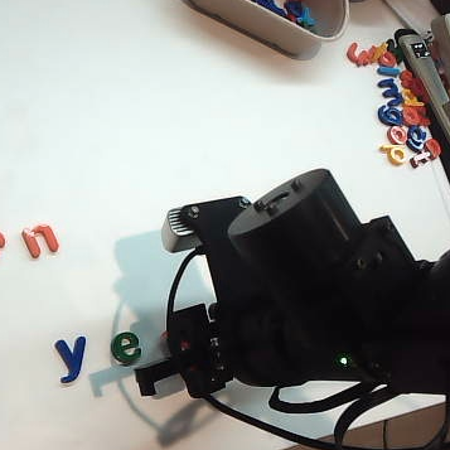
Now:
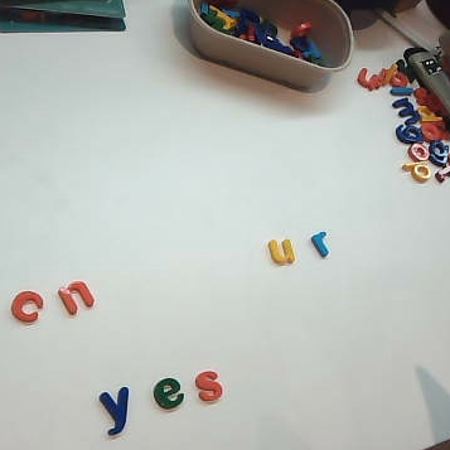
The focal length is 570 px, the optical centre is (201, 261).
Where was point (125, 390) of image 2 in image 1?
[82, 339]
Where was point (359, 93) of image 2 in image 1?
[347, 68]
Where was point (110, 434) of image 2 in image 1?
[62, 382]
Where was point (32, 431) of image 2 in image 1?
out of view
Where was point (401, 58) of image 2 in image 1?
[391, 38]
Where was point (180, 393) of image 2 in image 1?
[138, 348]
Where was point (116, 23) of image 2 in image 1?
out of view
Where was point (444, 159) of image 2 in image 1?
[420, 145]
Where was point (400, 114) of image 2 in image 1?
[384, 94]
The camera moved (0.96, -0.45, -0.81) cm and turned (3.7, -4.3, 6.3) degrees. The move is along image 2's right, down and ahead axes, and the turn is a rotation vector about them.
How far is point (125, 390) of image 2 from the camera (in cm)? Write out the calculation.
Same point in image 1: (82, 339)
Lens distortion: small
With the camera's turn undone = (82, 339) rotated by (-3.7, 4.3, -6.3) degrees = (136, 386)
Parallax in x = 136 - 125 = 11 px
Pixels from centre = 136 - 201 = -65 px
Depth = (focal length · move right - pixels from centre · move ahead) / parallax = (570 · 0.96 - (-65) · (-0.81)) / 11 = (547.2 - 52.65) / 11 = 494.55 / 11 = 45.0 cm
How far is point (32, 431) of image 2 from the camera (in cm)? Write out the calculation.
Same point in image 1: out of view, so can't triangulate
Depth ≈ 41.3 cm
